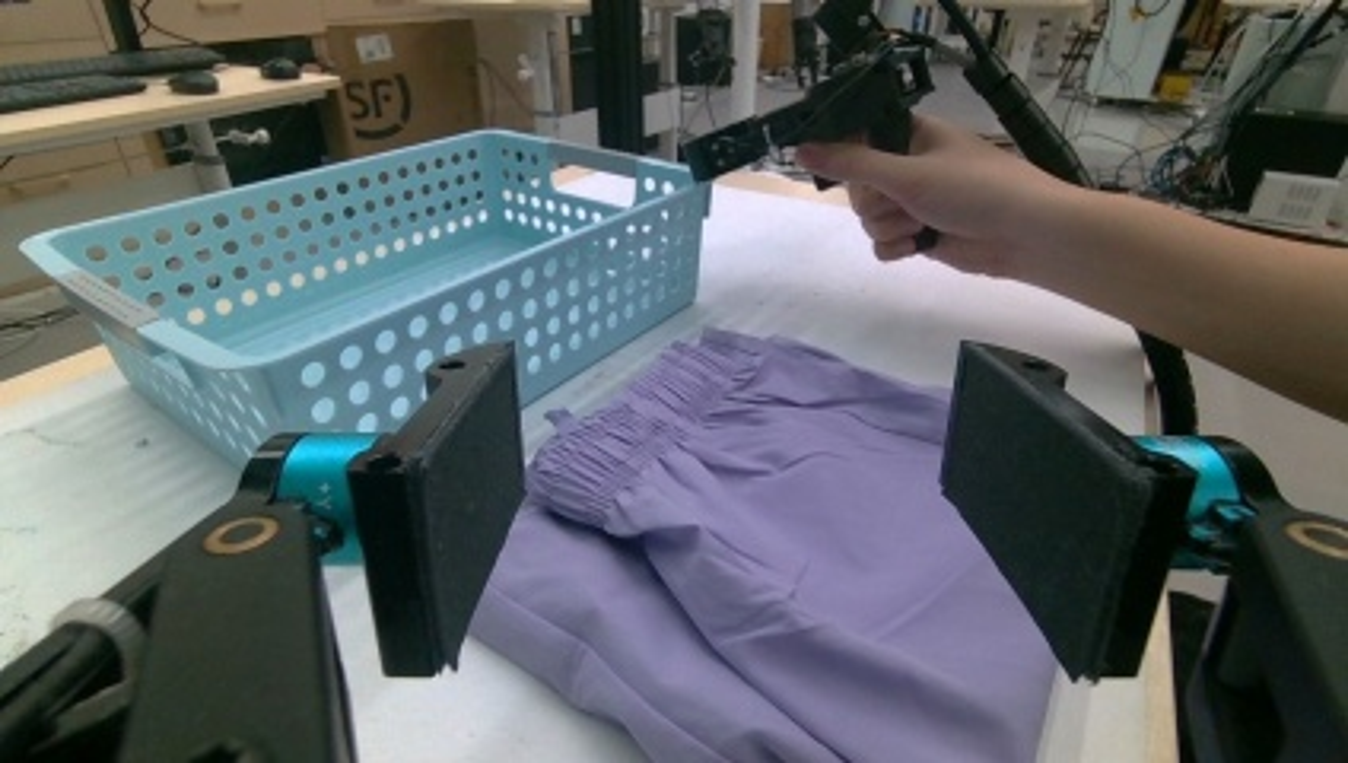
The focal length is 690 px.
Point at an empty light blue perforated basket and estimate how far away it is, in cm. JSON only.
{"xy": [395, 268], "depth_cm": 48.0}
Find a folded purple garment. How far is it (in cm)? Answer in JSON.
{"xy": [796, 526], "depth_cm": 26.7}
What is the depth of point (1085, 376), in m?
0.388
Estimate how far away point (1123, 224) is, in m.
0.328
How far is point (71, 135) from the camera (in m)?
1.127
